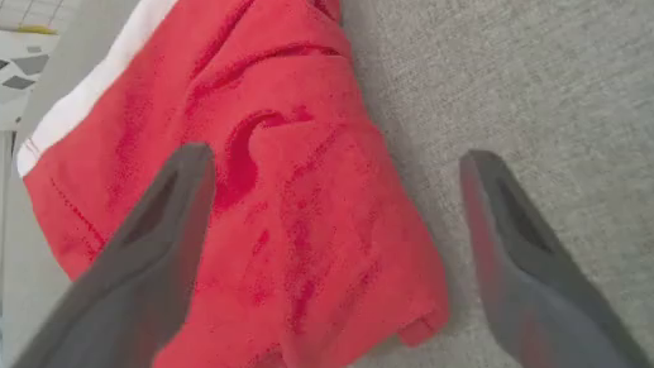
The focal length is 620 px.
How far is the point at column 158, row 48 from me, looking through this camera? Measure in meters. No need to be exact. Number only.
0.21

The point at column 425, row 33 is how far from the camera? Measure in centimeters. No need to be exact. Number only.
17

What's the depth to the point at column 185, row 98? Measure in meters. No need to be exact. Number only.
0.20

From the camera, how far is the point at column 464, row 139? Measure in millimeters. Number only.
159

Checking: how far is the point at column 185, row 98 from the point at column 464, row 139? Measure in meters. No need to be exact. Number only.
0.09

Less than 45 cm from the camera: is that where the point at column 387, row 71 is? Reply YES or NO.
YES

